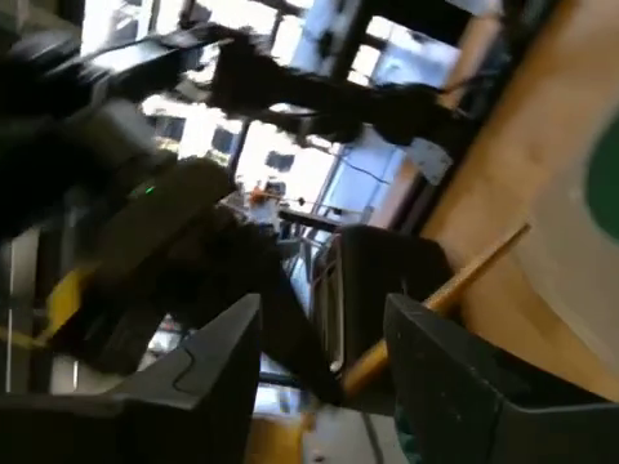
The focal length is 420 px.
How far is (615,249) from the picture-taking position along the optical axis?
0.41m

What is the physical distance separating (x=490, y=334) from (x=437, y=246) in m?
0.15

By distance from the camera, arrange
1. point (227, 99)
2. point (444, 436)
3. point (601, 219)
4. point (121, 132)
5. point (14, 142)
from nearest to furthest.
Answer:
point (444, 436)
point (14, 142)
point (121, 132)
point (601, 219)
point (227, 99)

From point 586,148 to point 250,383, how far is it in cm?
50.2

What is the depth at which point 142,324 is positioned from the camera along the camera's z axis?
0.20m

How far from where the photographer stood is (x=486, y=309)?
541 mm

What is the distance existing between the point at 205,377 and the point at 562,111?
563 millimetres

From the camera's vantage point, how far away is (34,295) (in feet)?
11.61

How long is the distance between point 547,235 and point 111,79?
18.19 inches

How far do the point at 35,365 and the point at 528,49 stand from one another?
15.161ft

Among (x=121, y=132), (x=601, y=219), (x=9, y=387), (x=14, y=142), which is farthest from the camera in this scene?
(x=9, y=387)

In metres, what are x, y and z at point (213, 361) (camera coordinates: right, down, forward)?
(-0.016, 0.021, 0.068)

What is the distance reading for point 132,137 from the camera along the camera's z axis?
0.710 ft

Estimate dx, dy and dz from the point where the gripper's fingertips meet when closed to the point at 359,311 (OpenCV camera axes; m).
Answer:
(0.055, 0.075, 0.395)

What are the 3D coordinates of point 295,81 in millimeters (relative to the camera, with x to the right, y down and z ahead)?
(-17, -179, 500)

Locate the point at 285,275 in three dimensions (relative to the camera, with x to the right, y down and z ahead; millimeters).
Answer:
(-12, 20, 197)

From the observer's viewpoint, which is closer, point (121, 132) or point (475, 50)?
point (121, 132)

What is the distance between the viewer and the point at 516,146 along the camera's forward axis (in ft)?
1.83

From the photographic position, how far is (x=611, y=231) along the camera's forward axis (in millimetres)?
346

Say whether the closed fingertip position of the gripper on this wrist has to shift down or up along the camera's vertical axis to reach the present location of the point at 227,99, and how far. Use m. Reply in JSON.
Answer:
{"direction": "up", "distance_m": 0.170}

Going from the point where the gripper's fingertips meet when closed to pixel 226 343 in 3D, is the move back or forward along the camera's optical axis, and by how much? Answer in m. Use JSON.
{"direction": "back", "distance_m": 0.035}

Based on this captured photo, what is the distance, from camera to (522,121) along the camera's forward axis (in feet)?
1.84

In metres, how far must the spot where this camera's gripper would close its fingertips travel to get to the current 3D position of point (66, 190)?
0.15

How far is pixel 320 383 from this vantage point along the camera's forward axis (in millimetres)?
192

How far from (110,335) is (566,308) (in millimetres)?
437

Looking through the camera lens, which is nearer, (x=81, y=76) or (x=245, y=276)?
(x=245, y=276)

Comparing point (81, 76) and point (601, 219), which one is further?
point (601, 219)
